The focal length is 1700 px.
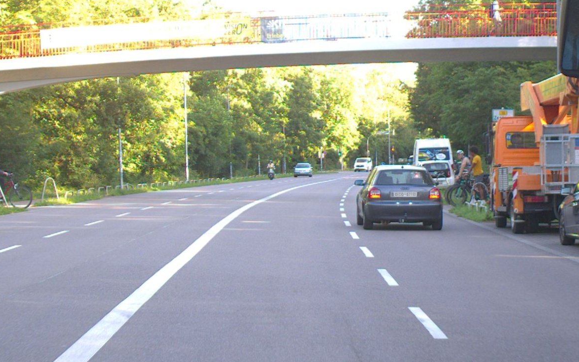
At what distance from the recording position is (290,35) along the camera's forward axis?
212ft

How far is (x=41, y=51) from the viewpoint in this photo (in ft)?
212

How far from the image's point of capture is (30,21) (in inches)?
2854

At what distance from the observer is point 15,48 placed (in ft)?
241

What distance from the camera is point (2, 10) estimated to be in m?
71.4

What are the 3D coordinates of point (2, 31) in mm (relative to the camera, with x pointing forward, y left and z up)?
(73053, 12391, 6389)

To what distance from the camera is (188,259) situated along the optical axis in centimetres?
2470

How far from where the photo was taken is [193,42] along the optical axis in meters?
64.5

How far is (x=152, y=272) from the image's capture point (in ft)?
72.8

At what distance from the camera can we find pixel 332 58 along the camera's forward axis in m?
65.6
